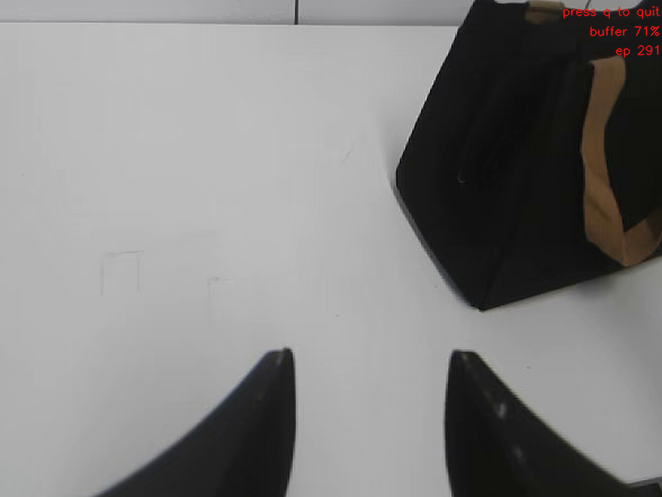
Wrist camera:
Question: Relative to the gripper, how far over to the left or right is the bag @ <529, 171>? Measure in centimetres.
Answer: Right 10.1 cm.

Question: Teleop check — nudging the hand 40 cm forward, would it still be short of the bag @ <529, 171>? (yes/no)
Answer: No.

